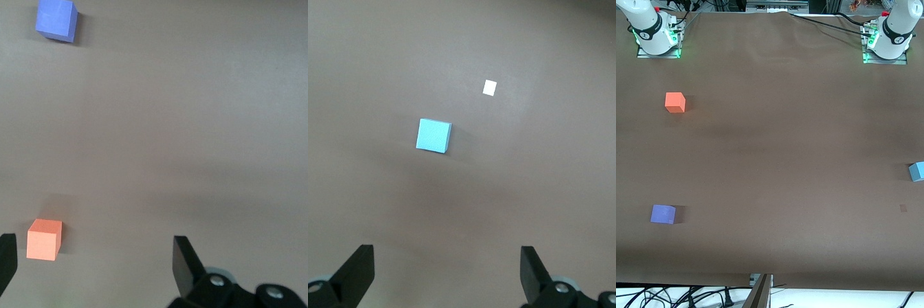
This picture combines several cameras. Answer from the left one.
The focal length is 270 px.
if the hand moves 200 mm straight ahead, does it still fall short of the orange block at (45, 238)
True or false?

true

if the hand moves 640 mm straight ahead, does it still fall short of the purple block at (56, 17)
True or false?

false

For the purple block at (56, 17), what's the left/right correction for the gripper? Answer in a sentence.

Compared with the fingertips, the purple block at (56, 17) sits off to the side by 3.6 in left.

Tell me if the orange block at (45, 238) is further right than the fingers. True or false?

false

